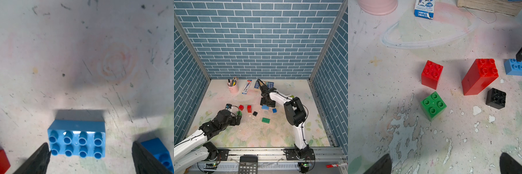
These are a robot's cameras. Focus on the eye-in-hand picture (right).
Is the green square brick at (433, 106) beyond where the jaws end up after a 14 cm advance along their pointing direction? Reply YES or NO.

NO

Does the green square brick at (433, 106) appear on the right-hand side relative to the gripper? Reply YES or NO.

NO

